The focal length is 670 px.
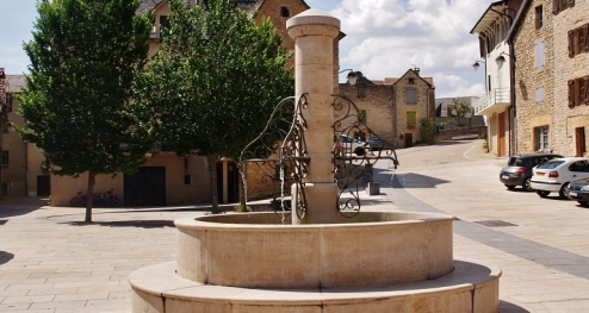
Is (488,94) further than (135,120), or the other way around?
(488,94)

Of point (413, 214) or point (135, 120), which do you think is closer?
point (413, 214)

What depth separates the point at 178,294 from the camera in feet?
18.6

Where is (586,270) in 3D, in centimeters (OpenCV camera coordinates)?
(432, 170, 970)

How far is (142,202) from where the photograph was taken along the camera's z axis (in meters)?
33.6

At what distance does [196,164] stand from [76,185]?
5692 mm

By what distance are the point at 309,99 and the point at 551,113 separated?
28521 millimetres

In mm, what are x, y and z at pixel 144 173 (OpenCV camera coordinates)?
(-7368, 824, 33704)

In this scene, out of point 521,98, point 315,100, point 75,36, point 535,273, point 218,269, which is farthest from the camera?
point 521,98

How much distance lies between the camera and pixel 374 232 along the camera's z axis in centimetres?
591

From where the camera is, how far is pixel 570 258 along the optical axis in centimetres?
1088

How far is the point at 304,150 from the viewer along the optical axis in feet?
25.8

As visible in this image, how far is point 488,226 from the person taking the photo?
16.0 meters

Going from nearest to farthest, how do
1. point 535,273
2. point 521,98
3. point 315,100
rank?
point 315,100, point 535,273, point 521,98

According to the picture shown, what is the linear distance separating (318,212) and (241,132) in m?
16.3

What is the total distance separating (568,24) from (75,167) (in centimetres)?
2319

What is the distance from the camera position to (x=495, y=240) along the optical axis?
13306 millimetres

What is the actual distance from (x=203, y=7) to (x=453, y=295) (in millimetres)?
22209

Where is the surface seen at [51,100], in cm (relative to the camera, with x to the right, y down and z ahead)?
(-759, -176, 2157)

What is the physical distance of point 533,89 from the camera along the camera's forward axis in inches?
1391

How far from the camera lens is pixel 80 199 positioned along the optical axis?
107ft

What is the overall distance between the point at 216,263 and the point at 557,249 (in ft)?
26.9

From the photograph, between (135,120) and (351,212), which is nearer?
(351,212)
